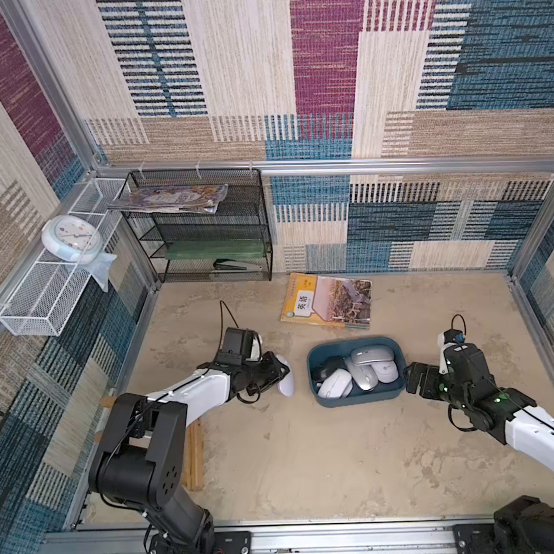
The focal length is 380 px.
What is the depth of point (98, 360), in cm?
96.6
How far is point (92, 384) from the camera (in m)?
0.94
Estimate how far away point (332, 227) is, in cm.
112.7
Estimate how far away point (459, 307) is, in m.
1.15
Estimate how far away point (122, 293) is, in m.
1.09
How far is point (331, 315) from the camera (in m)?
1.10
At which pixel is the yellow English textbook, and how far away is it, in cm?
(337, 301), 114.5 cm
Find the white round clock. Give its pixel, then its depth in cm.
(67, 238), 76.1 cm
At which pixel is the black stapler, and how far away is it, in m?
(220, 264), 1.112 m
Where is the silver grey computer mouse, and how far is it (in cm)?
(366, 355), 99.2 cm
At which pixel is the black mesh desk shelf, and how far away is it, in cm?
(214, 226), 112.9 cm
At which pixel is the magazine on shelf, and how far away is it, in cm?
(204, 198), 88.7 cm
